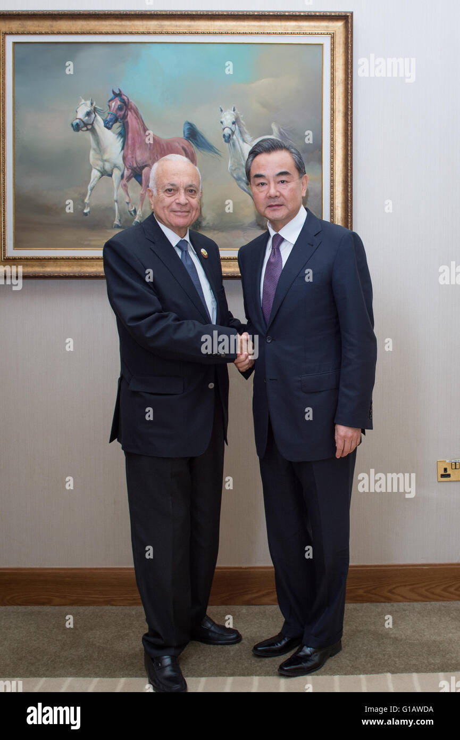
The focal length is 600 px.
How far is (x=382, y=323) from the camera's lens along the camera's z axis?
7.82 ft

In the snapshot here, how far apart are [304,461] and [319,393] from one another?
0.21m

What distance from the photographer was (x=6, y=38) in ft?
7.55

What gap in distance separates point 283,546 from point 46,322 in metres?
1.27

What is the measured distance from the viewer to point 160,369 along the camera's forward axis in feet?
6.03

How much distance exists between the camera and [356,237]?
72.2 inches

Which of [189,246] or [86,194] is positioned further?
[86,194]

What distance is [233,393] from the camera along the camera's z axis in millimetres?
2408

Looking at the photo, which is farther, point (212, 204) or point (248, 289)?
point (212, 204)

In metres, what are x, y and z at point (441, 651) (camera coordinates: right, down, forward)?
(0.71, 0.94, 2.01)

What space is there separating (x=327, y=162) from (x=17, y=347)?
1.42 meters

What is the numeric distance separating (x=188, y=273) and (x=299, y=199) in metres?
0.41

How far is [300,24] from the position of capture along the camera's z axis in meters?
2.29

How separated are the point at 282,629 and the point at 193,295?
116 centimetres

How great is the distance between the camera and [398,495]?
2434 mm

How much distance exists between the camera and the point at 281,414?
1.84m

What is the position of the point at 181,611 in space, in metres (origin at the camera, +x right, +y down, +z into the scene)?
(-0.15, 0.77, 1.91)

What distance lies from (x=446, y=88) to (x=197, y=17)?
99 centimetres

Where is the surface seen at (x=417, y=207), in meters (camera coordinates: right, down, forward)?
(0.73, -0.64, 2.36)

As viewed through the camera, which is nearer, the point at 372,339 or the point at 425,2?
the point at 372,339

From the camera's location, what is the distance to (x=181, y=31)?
7.50ft
